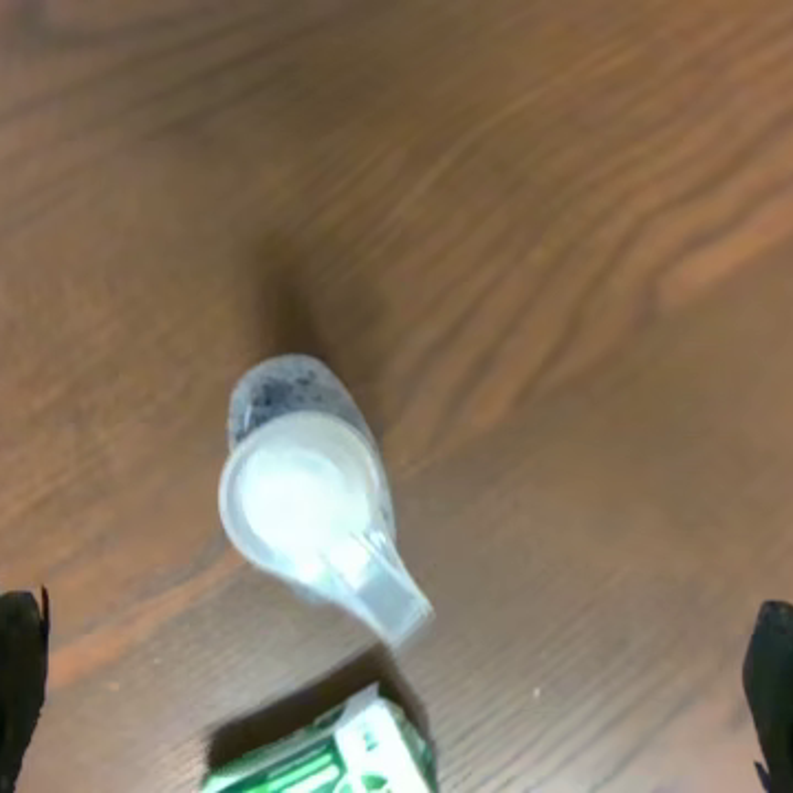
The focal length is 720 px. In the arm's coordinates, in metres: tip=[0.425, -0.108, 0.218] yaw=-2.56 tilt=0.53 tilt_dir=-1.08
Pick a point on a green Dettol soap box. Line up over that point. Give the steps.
Green Dettol soap box: at (360, 752)
Going straight down, the gripper lands at: (368, 521)
Gap right in the image ≈ -0.003 m
Gap up in the image ≈ -0.092 m
Image right, in the arm's axes = (cos(yaw), sin(yaw)) = (cos(-2.56), sin(-2.56)) = (-0.836, -0.549)
Image up, in the arm's axes = (-sin(yaw), cos(yaw)) = (0.549, -0.836)
Move = gap right * image right + gap up * image up = -0.003 * (-0.836, -0.549) + (-0.092) * (0.549, -0.836) = (-0.048, 0.079) m
Goal = tip + move = (0.425, -0.108) + (-0.048, 0.079) = (0.377, -0.029) m
Distance to move = sqrt((-0.048)^2 + 0.079^2) = 0.092 m
Already lined up (within 0.02 m)? 0.092 >= 0.02, so no
